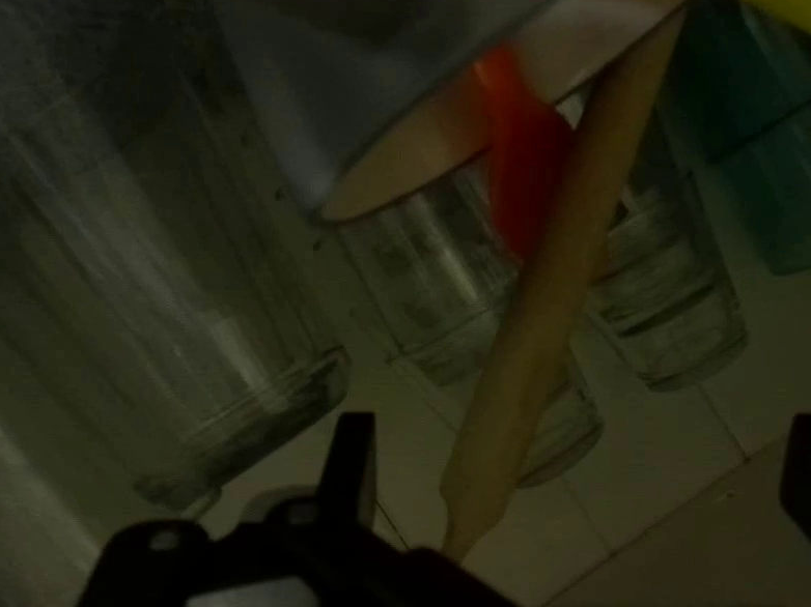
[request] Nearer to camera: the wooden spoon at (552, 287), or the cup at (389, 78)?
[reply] cup
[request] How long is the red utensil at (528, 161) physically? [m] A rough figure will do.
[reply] 0.04
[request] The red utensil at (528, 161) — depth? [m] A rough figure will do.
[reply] 0.18
